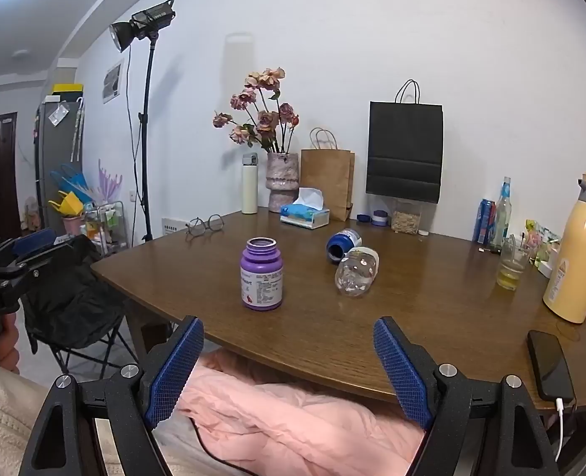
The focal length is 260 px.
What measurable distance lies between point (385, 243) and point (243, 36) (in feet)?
3.796

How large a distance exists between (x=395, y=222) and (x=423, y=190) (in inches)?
6.27

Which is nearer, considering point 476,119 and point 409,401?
point 409,401

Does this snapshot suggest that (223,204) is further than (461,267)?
Yes

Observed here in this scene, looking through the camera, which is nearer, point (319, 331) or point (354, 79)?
point (319, 331)

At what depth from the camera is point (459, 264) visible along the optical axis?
22.83 inches

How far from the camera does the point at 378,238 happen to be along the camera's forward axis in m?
0.752

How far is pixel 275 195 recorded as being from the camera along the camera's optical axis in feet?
3.303

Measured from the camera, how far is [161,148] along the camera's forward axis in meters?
1.369

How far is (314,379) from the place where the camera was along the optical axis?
10.06 inches

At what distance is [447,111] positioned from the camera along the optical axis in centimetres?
73.0

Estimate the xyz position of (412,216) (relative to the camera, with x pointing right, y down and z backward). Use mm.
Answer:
(408, -75, -810)

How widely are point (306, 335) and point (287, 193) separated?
2.426 ft

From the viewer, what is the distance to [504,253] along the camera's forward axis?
0.453 meters

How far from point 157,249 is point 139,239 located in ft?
4.600

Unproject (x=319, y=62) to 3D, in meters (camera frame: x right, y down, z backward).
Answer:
(0.112, -0.722, -0.874)

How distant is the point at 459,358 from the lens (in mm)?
260

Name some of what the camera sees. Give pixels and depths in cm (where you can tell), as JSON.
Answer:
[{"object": "tipped blue bottle", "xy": [343, 245]}, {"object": "clear cup", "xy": [356, 274]}, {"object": "phone", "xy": [551, 366]}, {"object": "upright purple bottle", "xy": [262, 276], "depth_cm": 35.2}]
